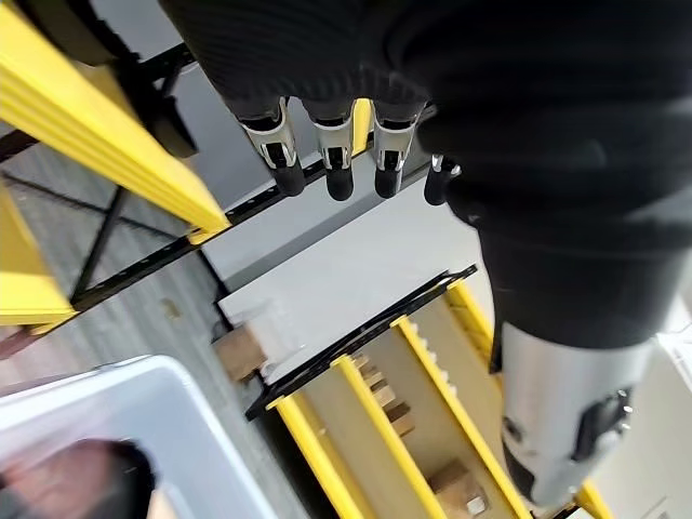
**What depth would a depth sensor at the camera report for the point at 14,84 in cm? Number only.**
23.6

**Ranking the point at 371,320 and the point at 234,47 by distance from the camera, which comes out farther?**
point at 371,320

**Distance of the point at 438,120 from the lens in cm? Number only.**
6.3

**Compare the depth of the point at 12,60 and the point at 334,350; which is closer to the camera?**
point at 12,60

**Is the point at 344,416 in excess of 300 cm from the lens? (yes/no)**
no

